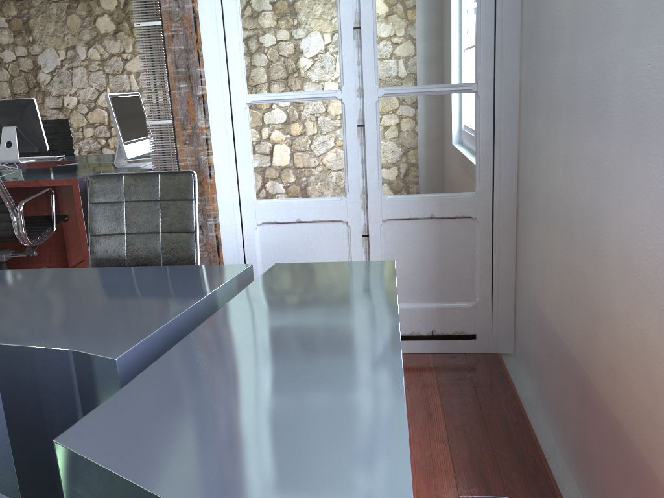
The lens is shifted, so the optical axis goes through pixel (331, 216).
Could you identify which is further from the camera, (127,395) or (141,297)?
(141,297)

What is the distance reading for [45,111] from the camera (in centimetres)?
553

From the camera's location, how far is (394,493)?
0.79 m

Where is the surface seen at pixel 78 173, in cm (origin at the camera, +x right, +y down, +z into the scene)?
(-161, -28, 366)

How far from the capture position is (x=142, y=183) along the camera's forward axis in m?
2.19

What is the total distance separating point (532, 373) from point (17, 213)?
2.76 metres

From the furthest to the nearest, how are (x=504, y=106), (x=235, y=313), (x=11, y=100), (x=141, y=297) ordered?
(x=11, y=100)
(x=504, y=106)
(x=141, y=297)
(x=235, y=313)

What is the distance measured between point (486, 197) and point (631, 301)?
113cm

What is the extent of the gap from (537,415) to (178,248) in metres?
1.47

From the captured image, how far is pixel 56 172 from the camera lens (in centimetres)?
375

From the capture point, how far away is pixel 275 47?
2.35 meters

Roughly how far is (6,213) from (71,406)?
226 centimetres

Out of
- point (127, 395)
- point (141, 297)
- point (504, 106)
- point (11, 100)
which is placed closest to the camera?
point (127, 395)

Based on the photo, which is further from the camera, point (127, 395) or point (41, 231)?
point (41, 231)

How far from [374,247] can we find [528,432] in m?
0.94

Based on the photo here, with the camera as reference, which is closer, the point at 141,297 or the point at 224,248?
the point at 141,297

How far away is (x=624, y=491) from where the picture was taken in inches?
54.5

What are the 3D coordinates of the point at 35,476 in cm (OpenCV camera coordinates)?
(-73, 64, 142)

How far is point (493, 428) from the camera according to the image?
6.63 ft

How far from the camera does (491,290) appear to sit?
2.50 m

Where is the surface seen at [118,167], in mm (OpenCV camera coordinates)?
(-1423, -328, 3825)

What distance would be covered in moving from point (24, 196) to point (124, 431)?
11.9 feet

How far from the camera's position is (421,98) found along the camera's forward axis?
2.35m
